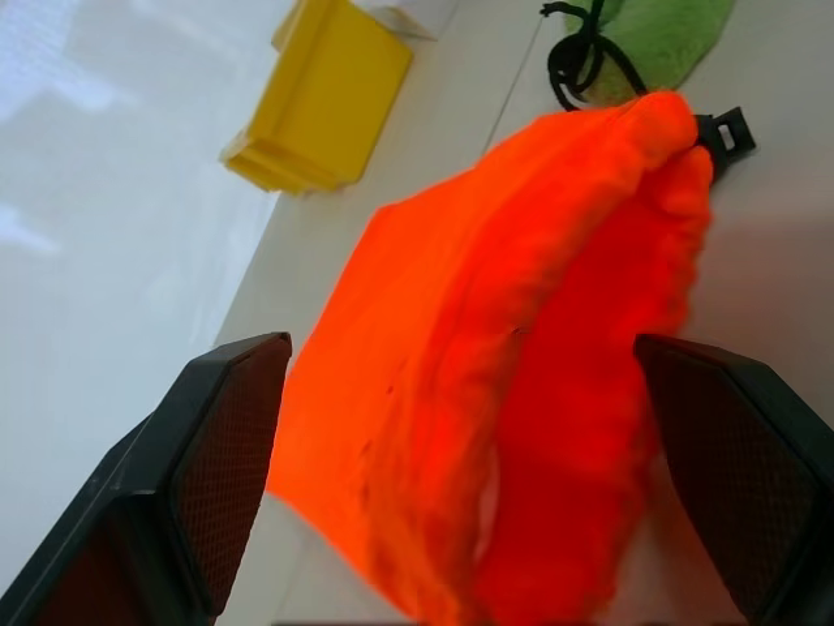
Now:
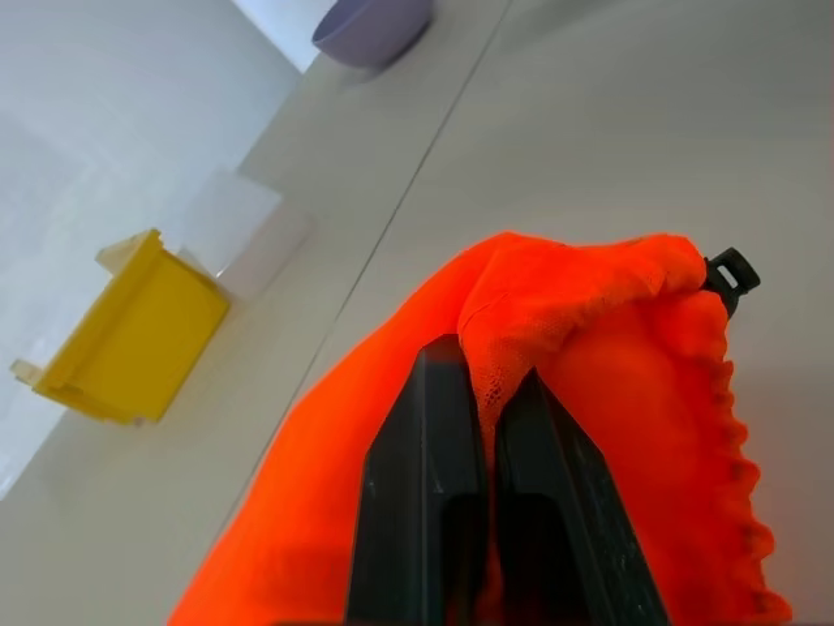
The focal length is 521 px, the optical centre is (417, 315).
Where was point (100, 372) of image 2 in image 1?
[299, 128]
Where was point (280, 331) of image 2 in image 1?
[481, 37]
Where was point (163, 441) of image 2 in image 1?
[367, 193]
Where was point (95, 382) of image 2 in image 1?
[296, 139]
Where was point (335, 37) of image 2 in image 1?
out of view
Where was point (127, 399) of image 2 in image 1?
[327, 157]
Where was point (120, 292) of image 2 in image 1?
[305, 38]
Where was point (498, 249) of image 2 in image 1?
moved
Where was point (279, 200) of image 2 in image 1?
out of view
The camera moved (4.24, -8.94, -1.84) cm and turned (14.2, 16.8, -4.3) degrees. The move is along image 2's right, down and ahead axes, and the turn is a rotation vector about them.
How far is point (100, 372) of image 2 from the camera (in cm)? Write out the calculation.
Match in image 1: (299, 128)
Lens distortion: small
Corrected for the turn = (299, 128) rotated by (-14.2, -16.8, 4.3) degrees = (145, 238)
Parallax in y = 238 − 372 = -134 px
Pixels from centre = 238 − 315 = -77 px
Depth = (focal length × move down − pixels from centre × move ahead) ÷ parallax = (521 × (-8.94) − (-77) × (-1.84)) ÷ (-134) = (-4657.74 − 141.68) ÷ (-134) = -4799.42 ÷ (-134) = 35.8 cm
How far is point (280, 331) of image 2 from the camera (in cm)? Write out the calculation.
Match in image 1: (481, 37)
Lens distortion: small
Corrected for the turn = (481, 37) rotated by (-14.2, -16.8, 4.3) degrees = (342, 186)
Parallax in y = 186 − 331 = -145 px
Pixels from centre = 186 − 315 = -129 px
Depth = (focal length × move down − pixels from centre × move ahead) ÷ parallax = (521 × (-8.94) − (-129) × (-1.84)) ÷ (-145) = (-4657.74 − 237.36) ÷ (-145) = -4895.1 ÷ (-145) = 33.8 cm
